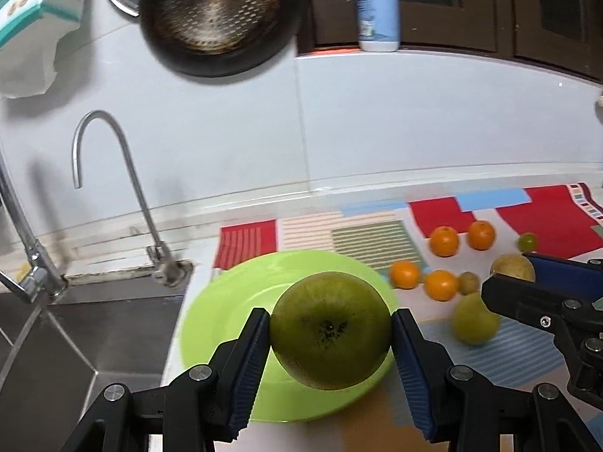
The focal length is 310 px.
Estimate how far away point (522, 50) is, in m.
0.425
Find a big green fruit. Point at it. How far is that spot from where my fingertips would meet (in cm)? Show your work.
Where the fingertips would meet: at (329, 317), depth ~ 13.1 cm
Big green fruit: at (332, 322), depth ~ 10.6 cm
Forward = object depth - fingertip depth = 10.6 - 13.1 = -2.5 cm
Right of the fingertips ~ 0.1 cm
Down from the fingertips ~ -0.4 cm
Total distance = sqrt(forward**2 + right**2 + down**2) = sqrt((-2.5)**2 + 0.1**2 + (-0.4)**2) = 2.5 cm
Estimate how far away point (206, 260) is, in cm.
41.2
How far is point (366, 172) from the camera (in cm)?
46.5
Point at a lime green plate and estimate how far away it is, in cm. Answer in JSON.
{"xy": [216, 317], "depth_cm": 30.2}
